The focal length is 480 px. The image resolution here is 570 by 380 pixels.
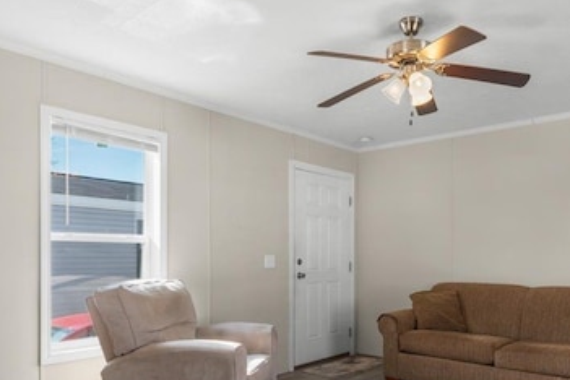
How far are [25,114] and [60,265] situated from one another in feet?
3.23

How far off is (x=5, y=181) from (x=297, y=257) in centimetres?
259

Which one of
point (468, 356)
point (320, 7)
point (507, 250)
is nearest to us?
point (320, 7)

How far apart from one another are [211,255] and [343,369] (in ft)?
5.94

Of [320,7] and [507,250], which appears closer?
[320,7]

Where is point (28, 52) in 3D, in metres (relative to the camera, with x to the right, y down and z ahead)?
(-1.55, -0.82, 3.42)

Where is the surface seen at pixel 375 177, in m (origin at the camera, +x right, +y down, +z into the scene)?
(1.08, -0.13, 5.57)

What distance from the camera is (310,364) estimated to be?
494 cm

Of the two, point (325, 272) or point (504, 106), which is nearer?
point (504, 106)

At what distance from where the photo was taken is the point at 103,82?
3.76m

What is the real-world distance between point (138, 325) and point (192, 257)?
1.05 metres

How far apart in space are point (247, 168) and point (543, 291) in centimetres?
289

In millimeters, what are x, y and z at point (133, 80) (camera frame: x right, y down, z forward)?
(-1061, -769, 3860)

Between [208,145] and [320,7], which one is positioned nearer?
[320,7]

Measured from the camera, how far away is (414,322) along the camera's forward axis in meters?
4.24

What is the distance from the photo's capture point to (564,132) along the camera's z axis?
160 inches

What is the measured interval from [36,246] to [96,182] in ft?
2.04

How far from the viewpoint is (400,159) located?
535cm

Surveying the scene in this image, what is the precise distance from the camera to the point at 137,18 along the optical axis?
2865 millimetres

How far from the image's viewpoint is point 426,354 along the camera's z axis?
12.7 ft

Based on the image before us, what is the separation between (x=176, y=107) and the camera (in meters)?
4.15

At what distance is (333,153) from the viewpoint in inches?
215

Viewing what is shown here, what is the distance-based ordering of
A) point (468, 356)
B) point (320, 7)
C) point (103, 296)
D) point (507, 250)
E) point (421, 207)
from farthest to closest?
point (421, 207) → point (507, 250) → point (468, 356) → point (103, 296) → point (320, 7)
